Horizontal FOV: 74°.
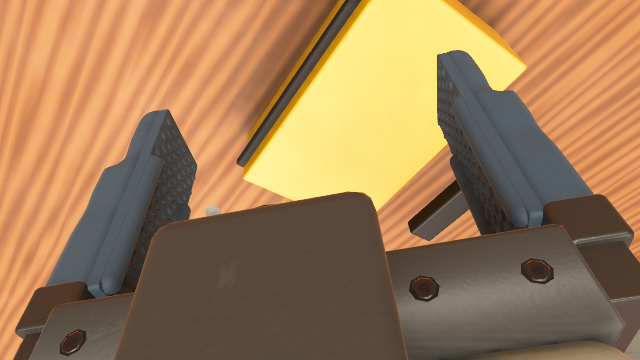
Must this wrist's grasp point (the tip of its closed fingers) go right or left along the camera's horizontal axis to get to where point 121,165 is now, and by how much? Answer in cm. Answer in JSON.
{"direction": "left", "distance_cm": 5.5}

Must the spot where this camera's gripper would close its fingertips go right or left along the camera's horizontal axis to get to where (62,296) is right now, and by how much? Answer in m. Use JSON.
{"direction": "left", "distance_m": 0.052}

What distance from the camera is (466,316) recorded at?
2.50 inches

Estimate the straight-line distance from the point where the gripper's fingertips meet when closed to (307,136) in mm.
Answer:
107

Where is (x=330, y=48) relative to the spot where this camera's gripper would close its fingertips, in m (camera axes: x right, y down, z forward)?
(0.011, -0.048, 0.077)

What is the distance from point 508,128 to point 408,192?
26.8cm

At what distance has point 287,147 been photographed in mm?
268

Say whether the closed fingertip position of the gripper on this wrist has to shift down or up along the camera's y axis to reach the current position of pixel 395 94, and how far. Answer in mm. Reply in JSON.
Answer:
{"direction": "up", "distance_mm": 26}

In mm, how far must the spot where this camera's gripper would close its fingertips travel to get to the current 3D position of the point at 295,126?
103

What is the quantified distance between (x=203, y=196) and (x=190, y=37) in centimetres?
14.1

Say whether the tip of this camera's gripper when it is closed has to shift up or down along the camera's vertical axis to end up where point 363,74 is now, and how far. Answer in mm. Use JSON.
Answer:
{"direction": "up", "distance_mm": 35}

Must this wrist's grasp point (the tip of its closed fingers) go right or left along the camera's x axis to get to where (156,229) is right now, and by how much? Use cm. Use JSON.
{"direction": "left", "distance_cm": 4.4}

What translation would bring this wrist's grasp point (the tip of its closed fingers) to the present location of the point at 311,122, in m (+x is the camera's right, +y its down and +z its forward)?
(0.000, -0.011, 0.100)

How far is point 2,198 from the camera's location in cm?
35.0

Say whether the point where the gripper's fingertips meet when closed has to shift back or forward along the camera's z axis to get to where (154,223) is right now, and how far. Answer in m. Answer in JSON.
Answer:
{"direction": "back", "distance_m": 0.031}

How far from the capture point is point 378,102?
0.820 feet

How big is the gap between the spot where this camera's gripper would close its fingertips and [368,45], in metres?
0.090

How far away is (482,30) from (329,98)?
9.0 centimetres

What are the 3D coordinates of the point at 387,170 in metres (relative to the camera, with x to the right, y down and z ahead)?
(0.046, -0.006, 0.286)

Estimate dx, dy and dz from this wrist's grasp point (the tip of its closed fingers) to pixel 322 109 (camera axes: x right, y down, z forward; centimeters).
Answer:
(0.6, -1.8, 9.5)
